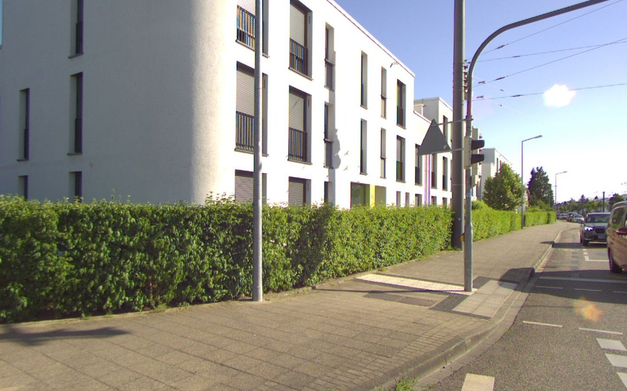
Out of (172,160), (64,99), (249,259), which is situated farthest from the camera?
(64,99)

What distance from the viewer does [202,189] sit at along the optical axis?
10.6 m

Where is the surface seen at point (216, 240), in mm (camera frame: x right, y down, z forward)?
(-1458, 651, 6369)

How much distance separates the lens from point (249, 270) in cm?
679

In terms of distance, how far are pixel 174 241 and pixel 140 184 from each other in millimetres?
5607

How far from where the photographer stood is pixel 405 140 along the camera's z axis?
23.9m

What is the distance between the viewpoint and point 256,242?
659 centimetres

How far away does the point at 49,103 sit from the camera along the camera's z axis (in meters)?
13.2

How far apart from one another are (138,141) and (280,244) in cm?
576

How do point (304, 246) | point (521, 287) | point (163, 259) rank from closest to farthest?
point (163, 259)
point (304, 246)
point (521, 287)

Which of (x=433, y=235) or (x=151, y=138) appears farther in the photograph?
(x=433, y=235)

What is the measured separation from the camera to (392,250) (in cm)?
1186

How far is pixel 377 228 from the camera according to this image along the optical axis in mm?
10753

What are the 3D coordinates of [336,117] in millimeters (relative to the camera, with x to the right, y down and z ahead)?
(872, -2877, 16604)

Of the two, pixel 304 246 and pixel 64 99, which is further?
pixel 64 99

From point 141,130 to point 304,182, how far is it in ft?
19.2

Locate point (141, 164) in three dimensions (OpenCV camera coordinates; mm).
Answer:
(-4459, -766, 10873)

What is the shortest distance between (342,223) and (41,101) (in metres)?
10.9

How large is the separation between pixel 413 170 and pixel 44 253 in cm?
2172

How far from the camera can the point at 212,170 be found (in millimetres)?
10834

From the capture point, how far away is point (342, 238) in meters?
8.97

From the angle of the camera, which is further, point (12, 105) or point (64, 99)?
point (12, 105)

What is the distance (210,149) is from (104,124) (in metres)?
3.42
